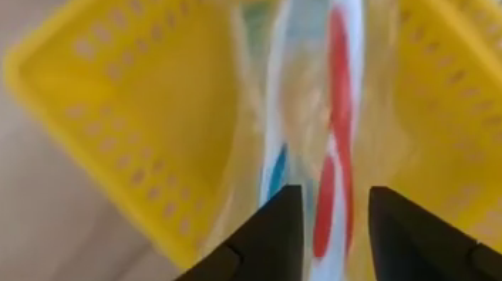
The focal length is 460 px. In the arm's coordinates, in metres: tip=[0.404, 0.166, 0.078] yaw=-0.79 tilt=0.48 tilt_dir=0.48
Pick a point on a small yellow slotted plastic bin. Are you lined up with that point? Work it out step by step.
Small yellow slotted plastic bin: pixel (120, 75)
Spot straight below the gripper: (291, 197)
Gap right in the image ≈ -0.067 m
Gap up in the image ≈ 0.046 m
Image right, in the arm's axes = (cos(yaw), sin(yaw)) = (cos(-0.79), sin(-0.79)) = (0.704, -0.710)
Image up, in the arm's axes = (-sin(yaw), cos(yaw)) = (0.710, 0.704)
Move = gap right × image right + gap up × image up = -0.067 × (0.704, -0.710) + 0.046 × (0.710, 0.704) = (-0.015, 0.080) m
New position = tip + move = (0.404, 0.166) + (-0.015, 0.080) = (0.389, 0.246) m
Distance to move = √((-0.015)² + 0.080²) = 0.081 m
Lined up (within 0.02 m)? 0.081 ≥ 0.02, so no
